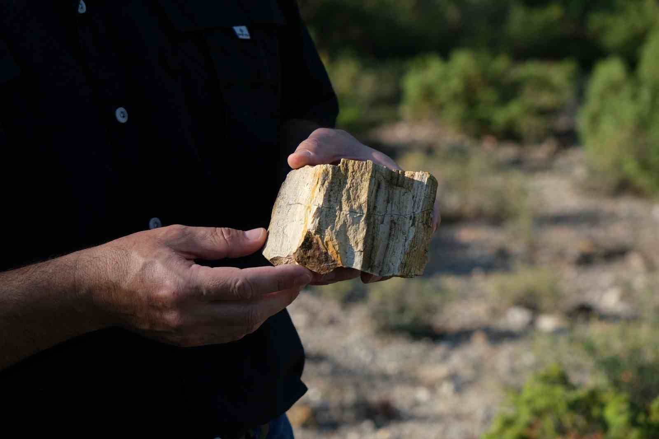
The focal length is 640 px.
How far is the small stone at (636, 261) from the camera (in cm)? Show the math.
Edge pixels: (629, 253), (647, 271)
Physical span ≈ 19.5 cm
Span in the image = √((647 − 629)² + (271 − 253)²) = 25 px
Distance from the camera = focal length × physical span ÷ span in the image = 640 × 19.5 ÷ 25 = 499.2 cm
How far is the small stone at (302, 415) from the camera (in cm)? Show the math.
Edge pixels: (287, 415), (314, 415)
Physical span ≈ 13.2 cm
Span in the image = 314 − 287 = 27 px
Distance from the camera = focal length × physical span ÷ span in the image = 640 × 13.2 ÷ 27 = 312.9 cm
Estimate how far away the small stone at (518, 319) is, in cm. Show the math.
Edge pixels: (504, 318), (532, 318)
Physical span ≈ 18.6 cm
Span in the image = 532 − 504 = 28 px
Distance from the camera = focal length × physical span ÷ span in the image = 640 × 18.6 ÷ 28 = 425.1 cm
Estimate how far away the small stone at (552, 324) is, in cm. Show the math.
Edge pixels: (534, 324), (566, 324)
Physical span ≈ 20.5 cm
Span in the image = 566 − 534 = 32 px
Distance from the camera = focal length × physical span ÷ span in the image = 640 × 20.5 ÷ 32 = 410.0 cm
